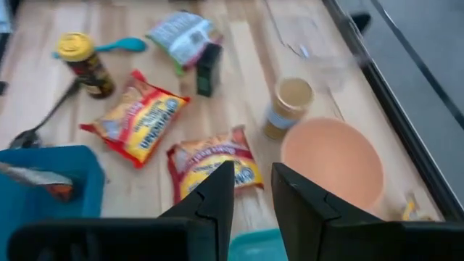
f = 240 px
<question>What left-right shift would put the TCP in line with the packet seen at (x=196, y=156) (centimetres)? Tell me briefly.</question>
<answer>From here, 6.3 centimeters to the left.</answer>
<question>What's the lateral misalignment of the container seen at (x=76, y=51) relative to the jaws (centimetres)? Tell me briefly.</question>
<answer>23.6 centimeters to the left, more or less.</answer>
<question>Which way is the orange bowl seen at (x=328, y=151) from the gripper, left or right? Tell me briefly.</question>
<answer>I'd say right.</answer>
<question>What is the forward (approach-axis) distance from the jaw tips to the packet seen at (x=196, y=156) (centimetres)? Tell me briefly.</question>
<answer>Something like 21.1 centimeters.</answer>
<question>How far back from the lens is the orange bowl (centimetres)? Tell me briefly.</question>
<answer>39.5 centimeters from the camera.</answer>
<question>Determine the axial distance between the fingertips and the container seen at (x=76, y=51). I need it in centimetres. Tell me briefly.</question>
<answer>Around 25.8 centimeters to go.</answer>
